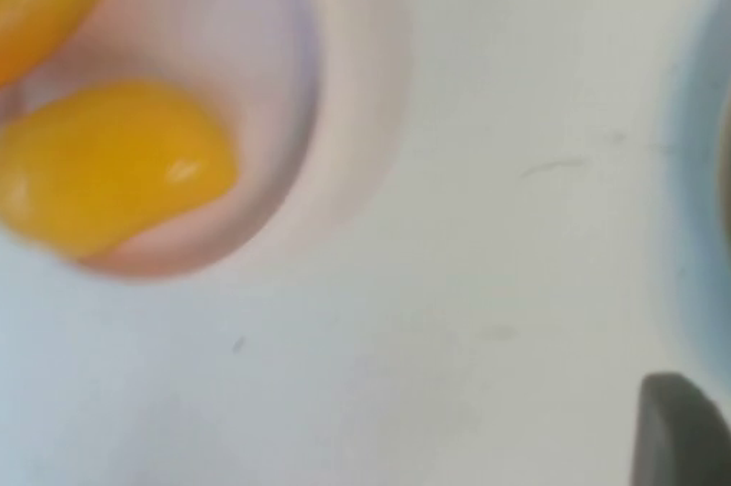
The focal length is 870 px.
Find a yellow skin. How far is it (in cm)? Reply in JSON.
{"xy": [124, 156], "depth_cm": 32.9}
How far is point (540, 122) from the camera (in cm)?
33.0
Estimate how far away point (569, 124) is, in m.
0.326
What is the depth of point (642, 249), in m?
0.323
